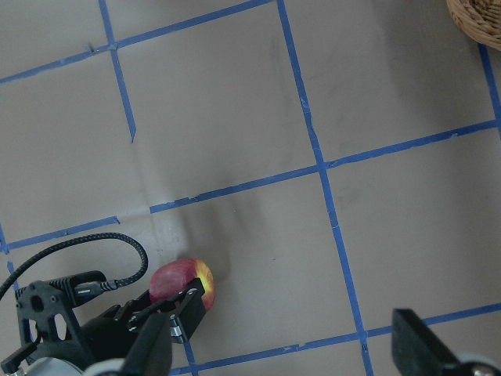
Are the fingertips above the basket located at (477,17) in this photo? No.
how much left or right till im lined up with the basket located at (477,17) Probably 237 mm right.
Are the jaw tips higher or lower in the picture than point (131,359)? The jaw tips are higher in the picture.
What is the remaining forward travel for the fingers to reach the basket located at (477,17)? 266 mm along the approach axis.
